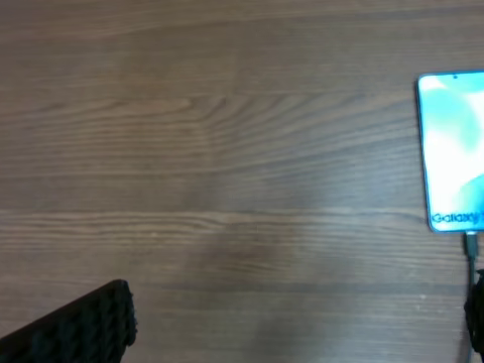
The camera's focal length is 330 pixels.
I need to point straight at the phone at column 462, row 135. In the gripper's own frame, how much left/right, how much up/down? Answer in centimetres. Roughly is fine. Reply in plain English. The in-plane displacement from the gripper axis to the phone at column 462, row 135 amounts to 17 cm to the right and 3 cm down.
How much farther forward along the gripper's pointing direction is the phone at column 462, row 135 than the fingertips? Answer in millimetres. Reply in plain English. Moving straight along its axis, the tool tip reaches the level of the phone at column 462, row 135 after 234 mm.
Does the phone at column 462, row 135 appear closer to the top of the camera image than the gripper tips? Yes.
